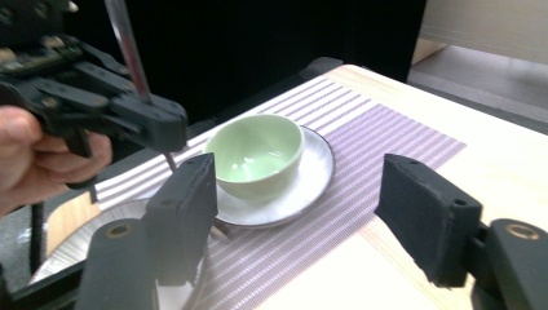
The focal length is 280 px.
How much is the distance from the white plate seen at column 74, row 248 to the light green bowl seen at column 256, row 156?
The distance is about 23.6cm.
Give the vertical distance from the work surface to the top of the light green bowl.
Its top is 7.4cm up.
